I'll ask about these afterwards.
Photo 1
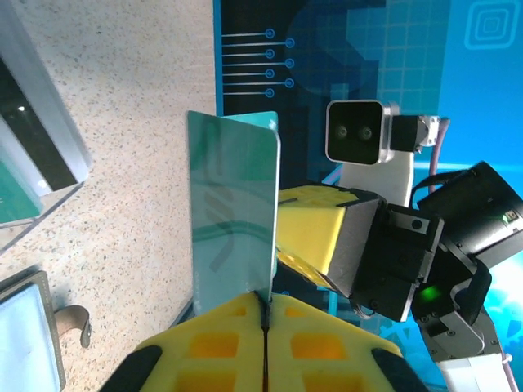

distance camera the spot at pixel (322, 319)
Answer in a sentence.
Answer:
It's about 7.3 centimetres away.
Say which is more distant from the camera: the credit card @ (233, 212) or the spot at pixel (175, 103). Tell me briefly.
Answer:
the spot at pixel (175, 103)
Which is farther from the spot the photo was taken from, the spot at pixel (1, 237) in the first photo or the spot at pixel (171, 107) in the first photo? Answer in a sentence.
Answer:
My answer is the spot at pixel (171, 107) in the first photo.
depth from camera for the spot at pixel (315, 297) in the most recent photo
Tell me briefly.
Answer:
Somewhere near 70.2 centimetres.
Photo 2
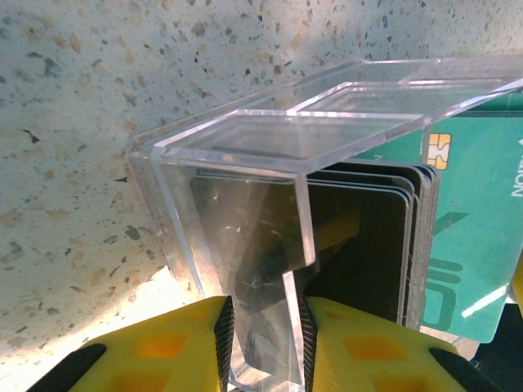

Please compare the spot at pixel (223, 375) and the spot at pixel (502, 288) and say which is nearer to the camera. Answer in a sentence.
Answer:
The spot at pixel (223, 375) sits closer.
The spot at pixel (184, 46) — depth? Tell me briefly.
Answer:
About 8.2 centimetres.
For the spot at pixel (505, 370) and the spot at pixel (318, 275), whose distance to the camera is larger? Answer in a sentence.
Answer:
The spot at pixel (505, 370) is the more distant one.
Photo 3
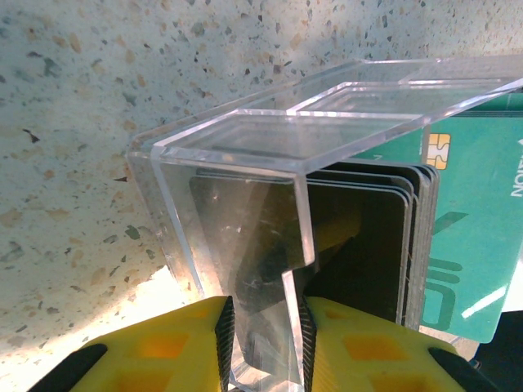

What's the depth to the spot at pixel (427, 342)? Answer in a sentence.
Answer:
Its depth is about 6.3 centimetres.
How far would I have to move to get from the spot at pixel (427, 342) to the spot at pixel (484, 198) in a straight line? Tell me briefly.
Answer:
Somewhere around 5.2 centimetres.
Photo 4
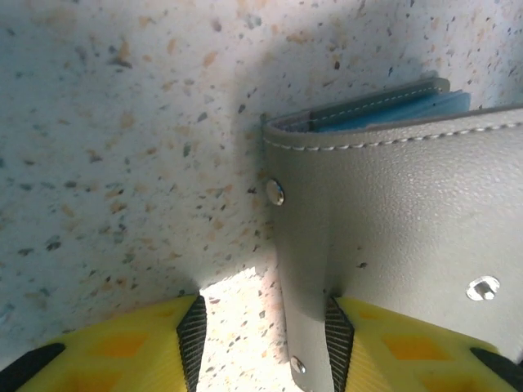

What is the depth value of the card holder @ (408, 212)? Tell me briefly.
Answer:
Approximately 7.2 centimetres.
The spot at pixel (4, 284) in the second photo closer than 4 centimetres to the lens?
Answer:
No.
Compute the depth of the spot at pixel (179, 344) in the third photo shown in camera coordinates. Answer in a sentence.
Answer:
It's roughly 6.5 centimetres from the lens.
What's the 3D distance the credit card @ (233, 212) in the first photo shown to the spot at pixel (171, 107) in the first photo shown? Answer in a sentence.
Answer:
It's about 36.2 centimetres.
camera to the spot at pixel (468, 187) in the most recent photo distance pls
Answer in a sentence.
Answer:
I'd estimate 6.9 centimetres.
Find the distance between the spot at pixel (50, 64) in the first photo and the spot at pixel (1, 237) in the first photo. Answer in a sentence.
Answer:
The distance is about 12.8 centimetres.
